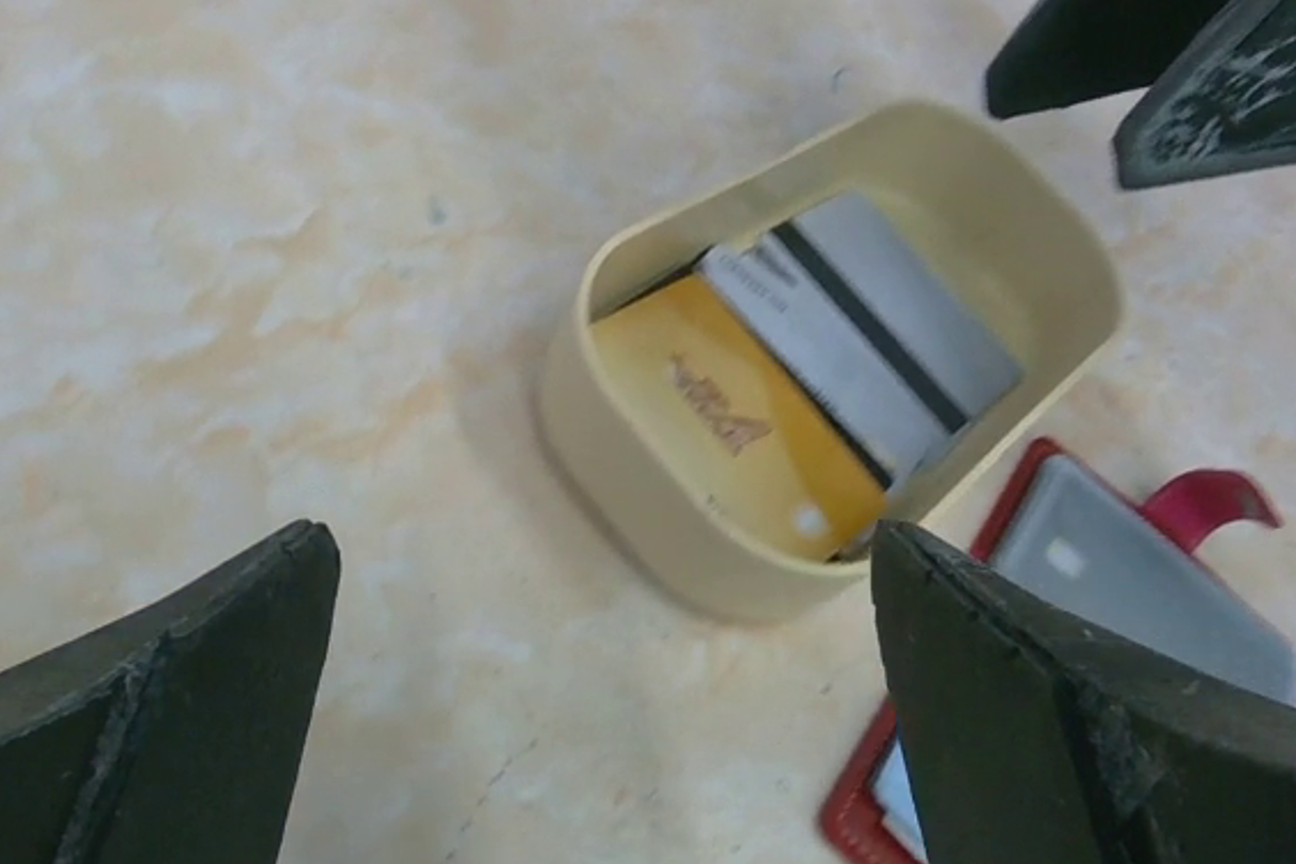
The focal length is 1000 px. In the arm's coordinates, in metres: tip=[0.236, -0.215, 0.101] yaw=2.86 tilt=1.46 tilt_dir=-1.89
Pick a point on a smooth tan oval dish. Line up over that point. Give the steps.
Smooth tan oval dish: at (993, 228)
Where the gripper would land: (469, 715)
Gap right in the image ≈ 0.161 m
Gap up in the image ≈ 0.173 m
Image right, in the arm's axes = (cos(yaw), sin(yaw)) = (cos(2.86), sin(2.86)) = (-0.961, 0.278)
Image up, in the arm's axes = (-sin(yaw), cos(yaw)) = (-0.278, -0.961)
Move = gap right * image right + gap up * image up = 0.161 * (-0.961, 0.278) + 0.173 * (-0.278, -0.961) = (-0.203, -0.121) m
New position = tip + move = (0.236, -0.215) + (-0.203, -0.121) = (0.033, -0.336) m
Distance to move = sqrt((-0.203)^2 + (-0.121)^2) = 0.236 m
Already lined up (within 0.02 m)? 0.236 >= 0.02, so no
